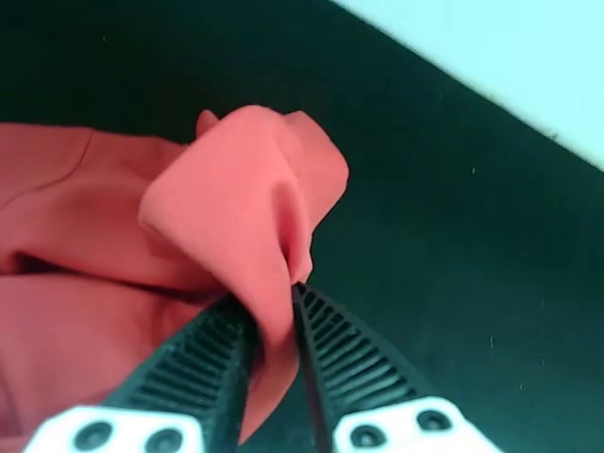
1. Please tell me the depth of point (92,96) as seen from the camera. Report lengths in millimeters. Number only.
246
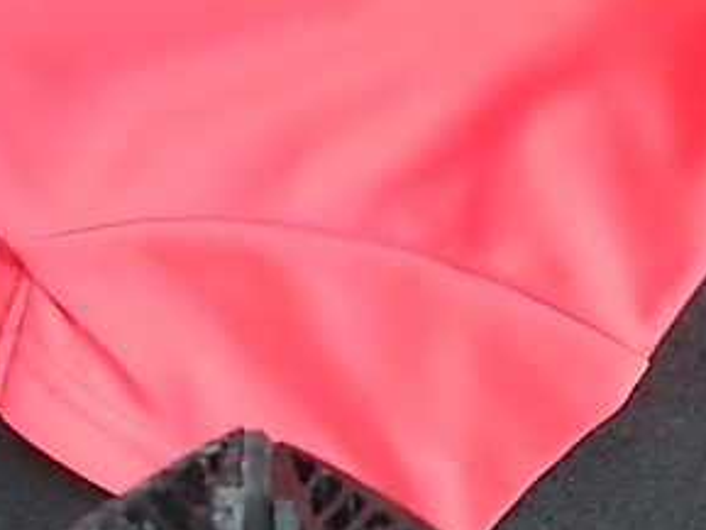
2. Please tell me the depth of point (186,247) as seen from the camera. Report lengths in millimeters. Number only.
248
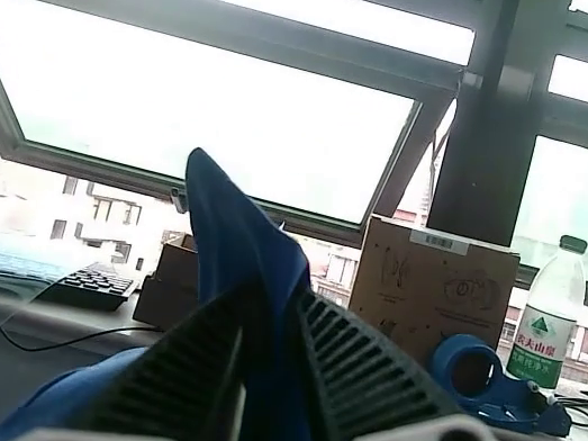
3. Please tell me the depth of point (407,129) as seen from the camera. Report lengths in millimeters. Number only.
735
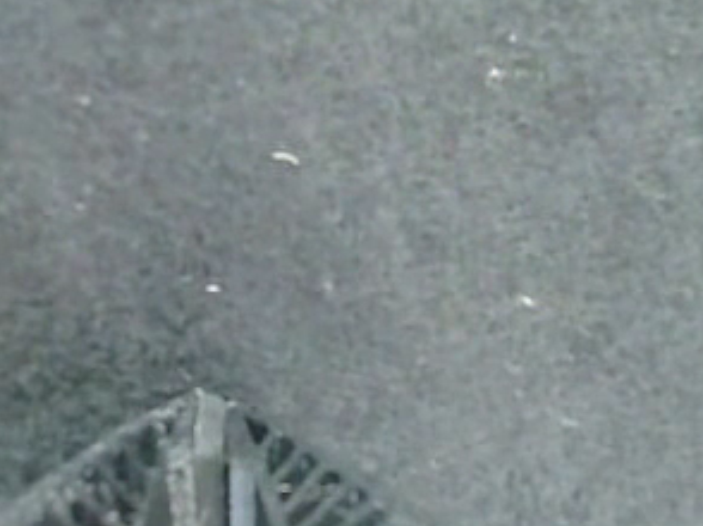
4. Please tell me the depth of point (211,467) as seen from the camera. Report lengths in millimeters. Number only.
122
